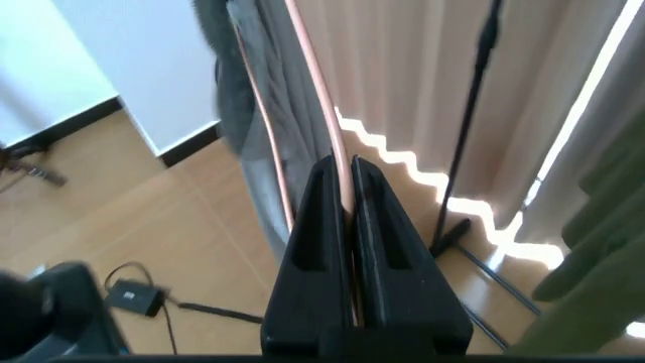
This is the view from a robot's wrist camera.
Along the viewing axis, the spot at [573, 21] lies beyond the spot at [28, 347] by 9.4 inches.
The camera sees the spot at [144, 124] at a depth of 65.1 inches.
In this image, the depth of the spot at [443, 45] is roughly 34.1 inches.
Of the spot at [205, 67] and the spot at [460, 229], the one sitting further away is the spot at [205, 67].
The spot at [60, 73] appears at a camera distance of 81.9 inches.
